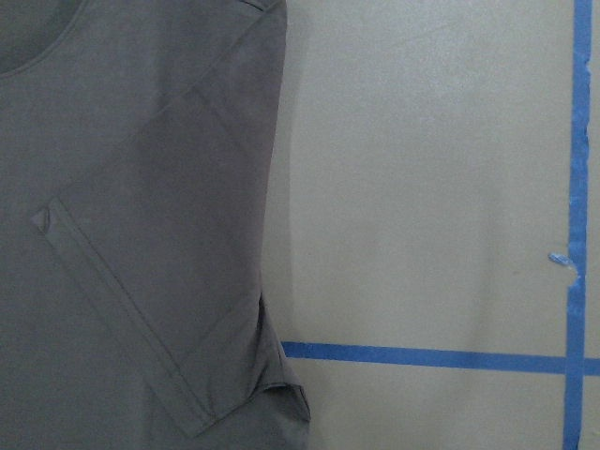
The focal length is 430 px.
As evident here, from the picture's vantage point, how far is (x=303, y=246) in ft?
0.88

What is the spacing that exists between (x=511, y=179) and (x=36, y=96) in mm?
307

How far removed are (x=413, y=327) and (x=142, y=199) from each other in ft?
0.61

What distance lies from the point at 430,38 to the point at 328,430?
0.804ft

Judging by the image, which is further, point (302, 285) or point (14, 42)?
point (14, 42)

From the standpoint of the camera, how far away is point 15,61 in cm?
28.9

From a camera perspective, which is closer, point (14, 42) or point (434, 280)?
point (434, 280)

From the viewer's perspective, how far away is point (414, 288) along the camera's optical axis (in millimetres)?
259

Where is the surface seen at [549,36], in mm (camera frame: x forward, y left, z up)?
(254, -146, 111)

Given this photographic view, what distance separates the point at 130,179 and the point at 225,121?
0.233ft

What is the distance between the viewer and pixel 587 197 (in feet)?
0.82

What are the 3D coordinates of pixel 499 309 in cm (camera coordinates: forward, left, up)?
(25.4, -11.6, -5.1)

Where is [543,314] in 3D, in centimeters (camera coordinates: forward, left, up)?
(25.1, -14.0, -5.3)

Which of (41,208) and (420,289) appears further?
(41,208)

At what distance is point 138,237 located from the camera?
0.899 feet

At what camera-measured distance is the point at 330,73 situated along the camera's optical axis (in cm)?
26.8

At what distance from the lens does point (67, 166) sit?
28.2cm

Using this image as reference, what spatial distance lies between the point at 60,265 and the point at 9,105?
113 mm

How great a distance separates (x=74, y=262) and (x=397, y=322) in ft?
0.68

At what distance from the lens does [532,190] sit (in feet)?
0.83

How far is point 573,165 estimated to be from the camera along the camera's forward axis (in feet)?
0.82
